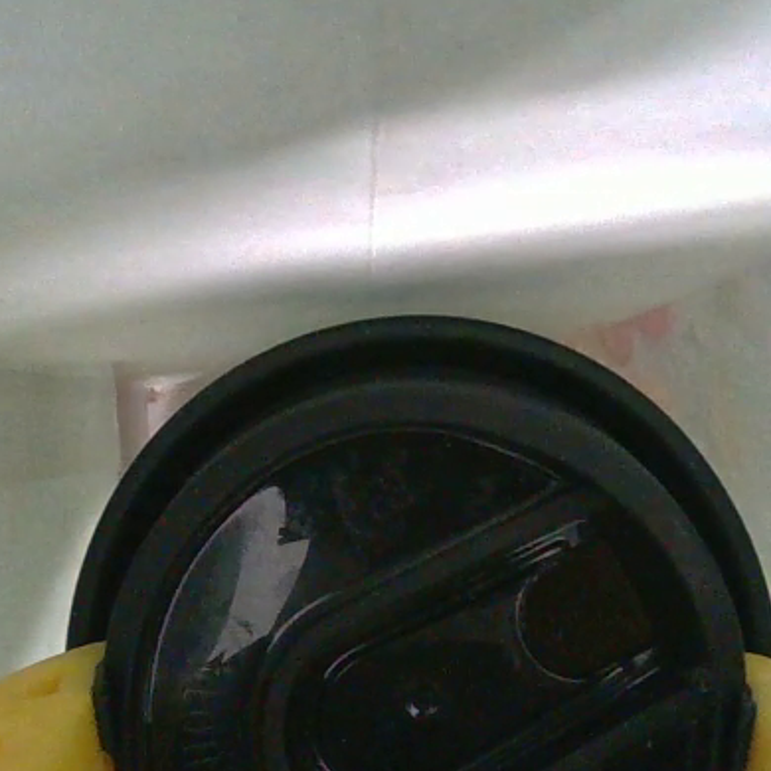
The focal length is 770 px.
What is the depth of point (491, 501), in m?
0.084
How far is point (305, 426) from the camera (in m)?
0.082
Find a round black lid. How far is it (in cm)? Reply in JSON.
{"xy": [422, 592], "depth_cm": 8.1}
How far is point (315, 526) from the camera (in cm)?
8.4
